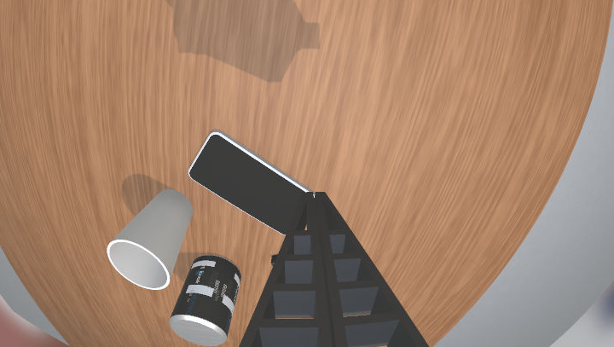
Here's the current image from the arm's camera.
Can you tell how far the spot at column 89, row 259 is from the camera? About 40.3 cm.
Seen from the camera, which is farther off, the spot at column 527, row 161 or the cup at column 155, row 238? Farther: the spot at column 527, row 161
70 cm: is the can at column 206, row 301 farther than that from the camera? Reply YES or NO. NO
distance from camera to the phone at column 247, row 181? It's about 30.2 cm away.
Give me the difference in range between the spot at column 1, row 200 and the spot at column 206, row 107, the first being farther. 8.0 cm behind.
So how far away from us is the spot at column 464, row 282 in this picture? Around 40.8 cm.
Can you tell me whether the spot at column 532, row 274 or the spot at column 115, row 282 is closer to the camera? The spot at column 115, row 282.
